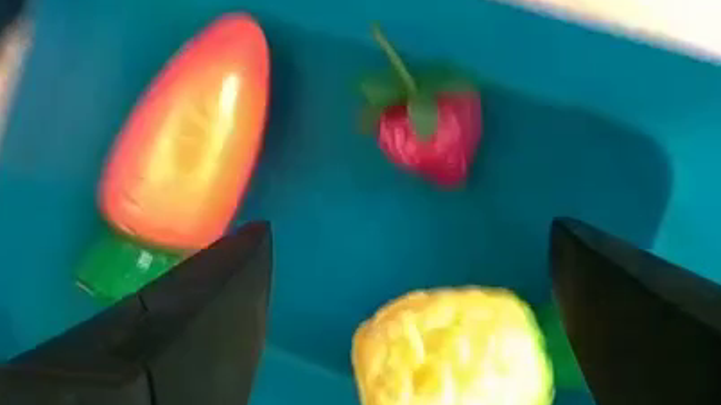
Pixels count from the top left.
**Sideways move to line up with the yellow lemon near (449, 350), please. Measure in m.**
0.01 meters to the right

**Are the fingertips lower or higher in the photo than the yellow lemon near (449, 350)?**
higher

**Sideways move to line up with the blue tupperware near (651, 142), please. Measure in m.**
0.08 meters to the right

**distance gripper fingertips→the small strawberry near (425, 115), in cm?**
around 6 centimeters

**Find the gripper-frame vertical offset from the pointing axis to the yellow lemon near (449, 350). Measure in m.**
0.04 meters down

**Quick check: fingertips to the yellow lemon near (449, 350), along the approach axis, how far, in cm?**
around 2 centimeters

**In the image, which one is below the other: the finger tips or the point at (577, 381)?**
the point at (577, 381)

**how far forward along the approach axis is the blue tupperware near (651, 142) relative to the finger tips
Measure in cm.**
around 8 centimeters

